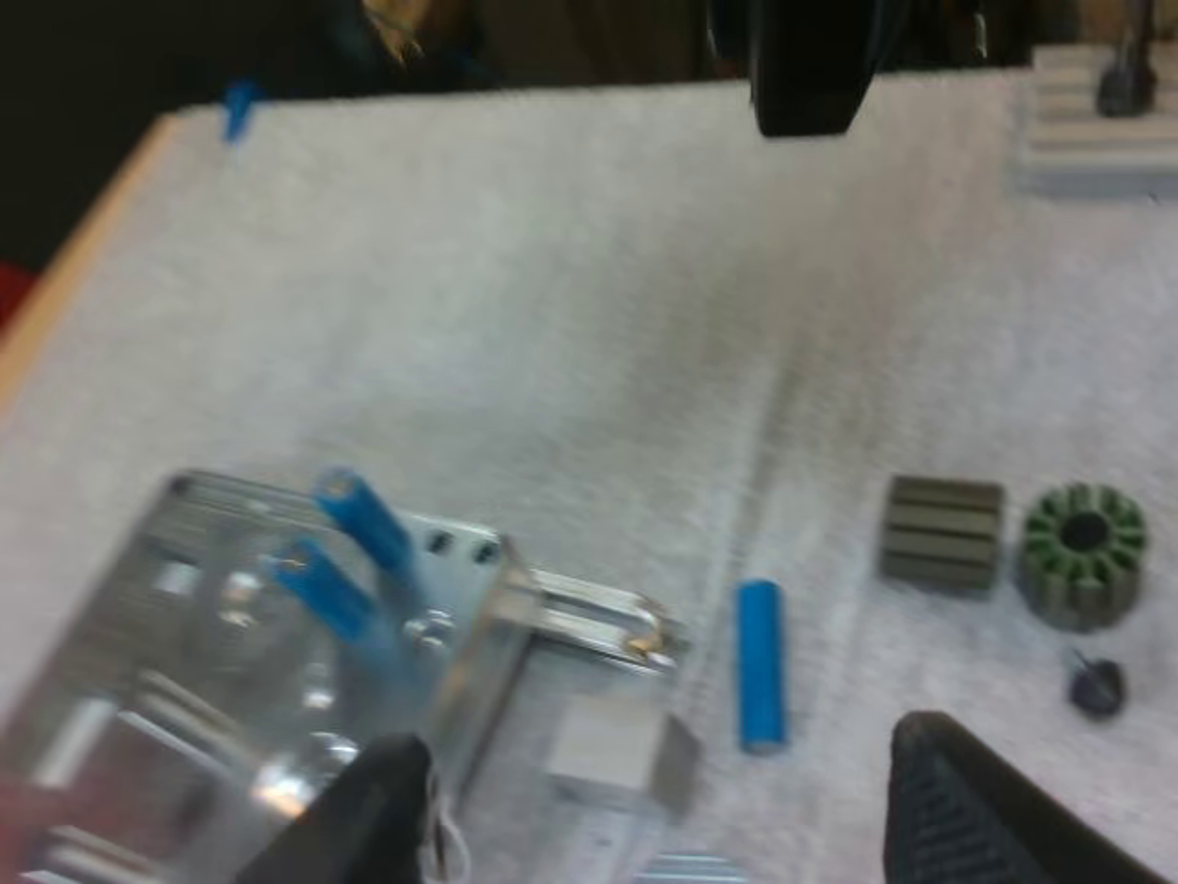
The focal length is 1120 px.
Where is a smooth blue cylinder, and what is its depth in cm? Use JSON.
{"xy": [759, 597], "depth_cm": 43.2}
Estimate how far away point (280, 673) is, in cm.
42.5
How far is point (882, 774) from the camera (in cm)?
39.6
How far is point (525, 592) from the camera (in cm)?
44.0
